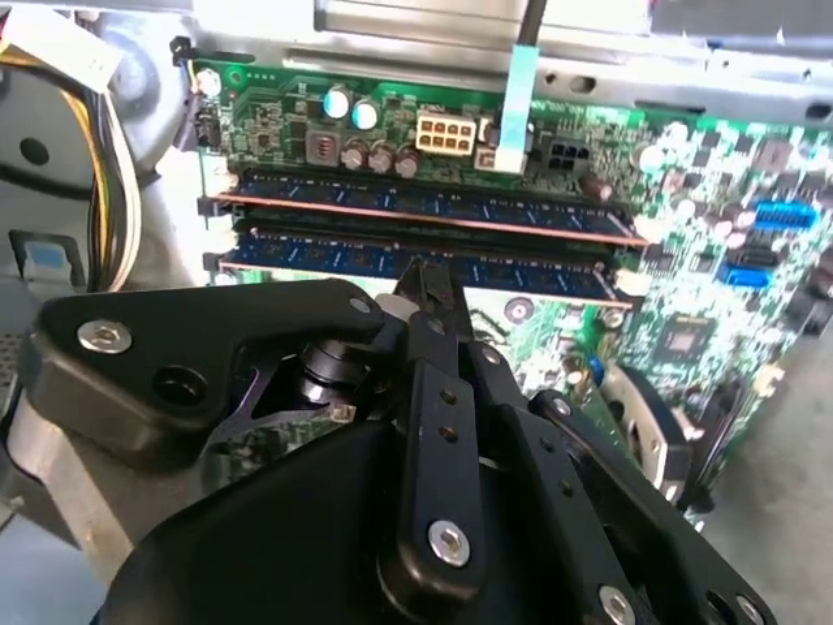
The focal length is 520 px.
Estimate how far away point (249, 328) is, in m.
0.084
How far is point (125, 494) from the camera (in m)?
0.062
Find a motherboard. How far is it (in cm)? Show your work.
Pixel: (674, 227)
Endpoints: (238, 233), (797, 289)
Size in pixels = √((797 - 238)² + (289 - 233)²) = 562 px
Actual size ≈ 21.7 cm
Distance from the camera = focal length · actual size / size in pixels = 520 · 21.7 / 562 = 20.1 cm
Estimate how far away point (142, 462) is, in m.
0.065
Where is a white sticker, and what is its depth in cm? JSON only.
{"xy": [35, 31], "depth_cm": 13.7}
